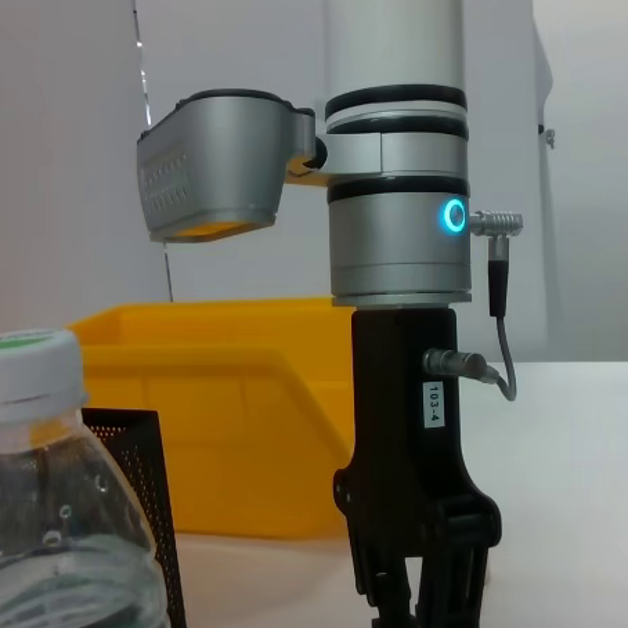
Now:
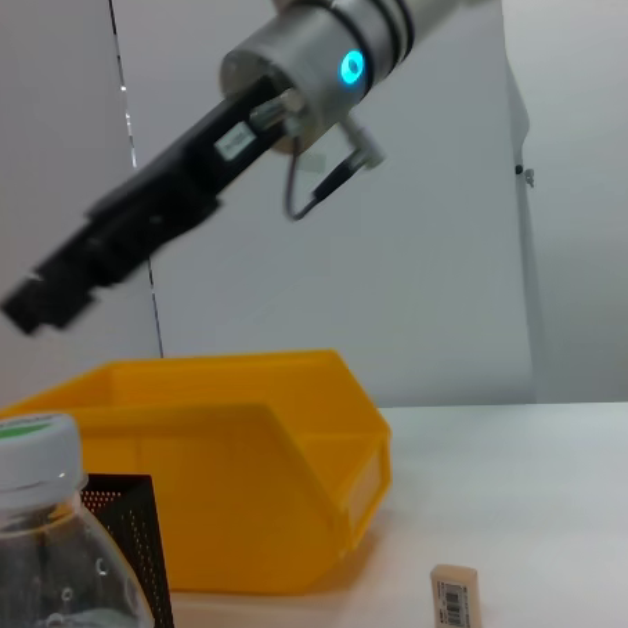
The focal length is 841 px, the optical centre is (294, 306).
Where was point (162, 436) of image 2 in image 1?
[170, 375]
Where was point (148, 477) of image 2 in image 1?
[155, 413]
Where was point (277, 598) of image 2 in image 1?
[283, 542]
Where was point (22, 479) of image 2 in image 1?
[21, 392]
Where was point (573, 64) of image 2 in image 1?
[600, 23]
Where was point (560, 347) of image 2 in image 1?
[574, 314]
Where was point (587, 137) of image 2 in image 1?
[611, 100]
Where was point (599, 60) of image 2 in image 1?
[627, 20]
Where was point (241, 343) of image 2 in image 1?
[253, 293]
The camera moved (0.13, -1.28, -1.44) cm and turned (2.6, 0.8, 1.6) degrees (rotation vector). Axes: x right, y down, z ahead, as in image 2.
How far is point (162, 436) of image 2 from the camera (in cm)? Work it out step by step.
Match in image 1: (170, 375)
Lens distortion: small
Without the rotation = (170, 375) rotated by (-2.6, -0.8, -1.6) degrees = (160, 417)
Parallax in y = 417 - 436 = -19 px
Pixels from centre = 417 - 306 = 111 px
Depth = (focal length * move down - pixels from centre * move ahead) / parallax = (841 * (-1.28) - 111 * (-1.44)) / (-19) = (-1076.48 - (-159.84)) / (-19) = -916.64 / (-19) = 48.2 cm
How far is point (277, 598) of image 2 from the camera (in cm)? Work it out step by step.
Match in image 1: (283, 542)
Lens distortion: small
Without the rotation = (283, 542) rotated by (-2.6, -0.8, -1.6) degrees = (278, 584)
Parallax in y = 584 - 598 = -14 px
Pixels from centre = 584 - 306 = 278 px
Depth = (focal length * move down - pixels from centre * move ahead) / parallax = (841 * (-1.28) - 278 * (-1.44)) / (-14) = (-1076.48 - (-400.32)) / (-14) = -676.16 / (-14) = 48.3 cm
